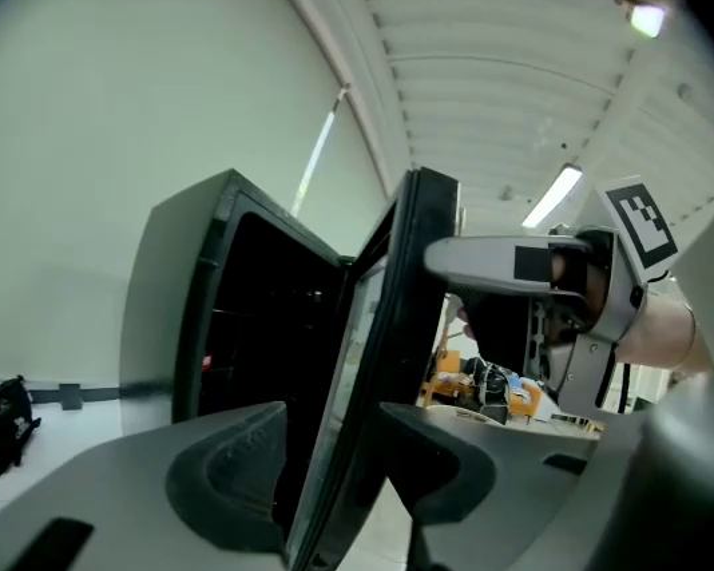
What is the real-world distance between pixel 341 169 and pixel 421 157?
1.356 meters

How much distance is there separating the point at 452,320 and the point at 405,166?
213.0cm

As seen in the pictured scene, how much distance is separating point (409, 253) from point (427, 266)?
0.055ft

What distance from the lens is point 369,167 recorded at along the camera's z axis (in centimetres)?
198.0

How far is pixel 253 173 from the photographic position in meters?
0.786

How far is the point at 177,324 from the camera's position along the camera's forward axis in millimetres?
163

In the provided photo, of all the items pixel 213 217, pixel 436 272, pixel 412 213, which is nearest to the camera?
pixel 436 272

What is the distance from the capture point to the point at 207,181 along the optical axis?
0.203 metres

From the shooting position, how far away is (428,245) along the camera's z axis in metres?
0.141

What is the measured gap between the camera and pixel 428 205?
14.5 cm

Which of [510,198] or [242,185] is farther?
[510,198]

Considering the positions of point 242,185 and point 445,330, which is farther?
point 445,330

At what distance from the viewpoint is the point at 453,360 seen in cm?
285.9

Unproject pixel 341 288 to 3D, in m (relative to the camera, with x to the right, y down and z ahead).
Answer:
(-0.037, 0.006, 0.494)

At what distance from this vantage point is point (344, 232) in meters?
1.714

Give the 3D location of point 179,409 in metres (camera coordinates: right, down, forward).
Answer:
(-0.197, 0.138, 0.151)

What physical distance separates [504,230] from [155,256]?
13.590 ft

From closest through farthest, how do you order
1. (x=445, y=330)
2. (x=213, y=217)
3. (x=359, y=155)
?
(x=213, y=217), (x=445, y=330), (x=359, y=155)

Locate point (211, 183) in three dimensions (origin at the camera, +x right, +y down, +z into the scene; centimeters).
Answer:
(-17.0, -12.8, 19.6)

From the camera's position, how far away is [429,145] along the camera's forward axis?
202.7 cm

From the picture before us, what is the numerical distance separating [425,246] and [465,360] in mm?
3504

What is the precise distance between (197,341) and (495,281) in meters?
0.271

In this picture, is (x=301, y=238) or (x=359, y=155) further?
(x=359, y=155)
